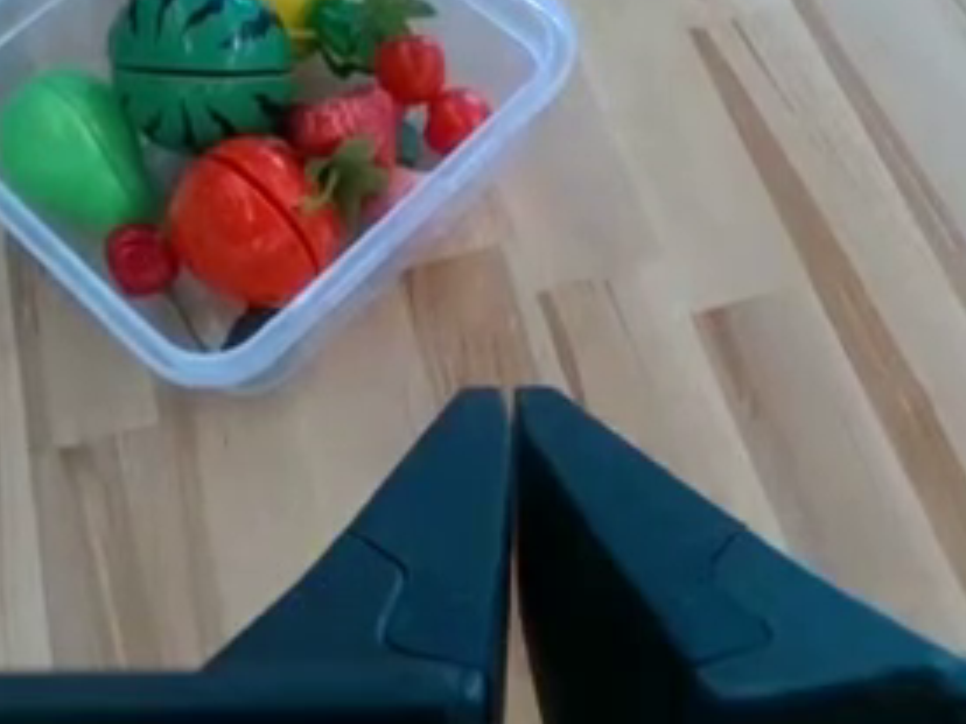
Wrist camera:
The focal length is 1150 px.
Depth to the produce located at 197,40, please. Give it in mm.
365
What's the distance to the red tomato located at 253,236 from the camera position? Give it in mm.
350
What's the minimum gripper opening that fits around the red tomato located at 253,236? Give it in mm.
51
